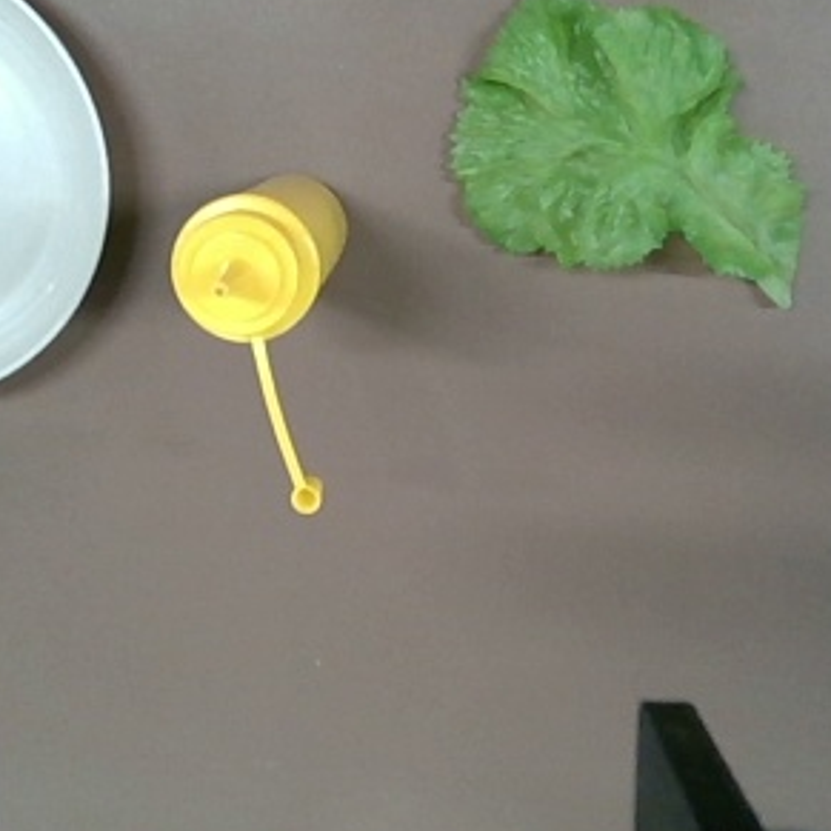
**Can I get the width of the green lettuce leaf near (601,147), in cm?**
14.3 cm

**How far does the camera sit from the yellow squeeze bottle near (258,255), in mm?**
339 mm

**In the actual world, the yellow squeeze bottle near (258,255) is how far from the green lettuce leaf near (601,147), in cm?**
18.7 cm

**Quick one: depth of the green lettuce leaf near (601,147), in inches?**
18.3 in

